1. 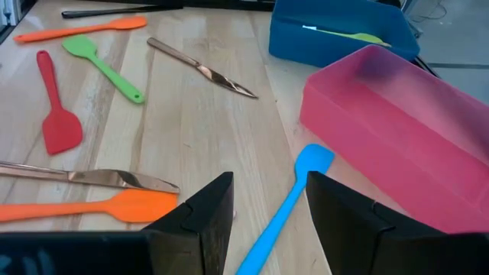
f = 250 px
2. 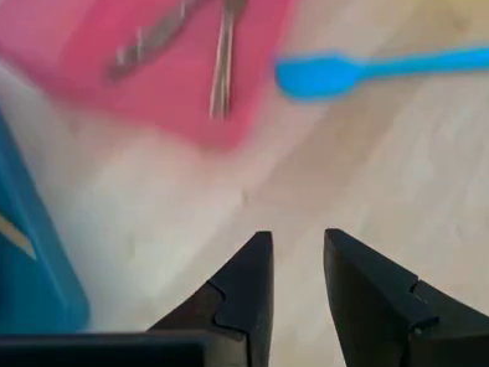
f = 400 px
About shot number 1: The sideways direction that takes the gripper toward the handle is left.
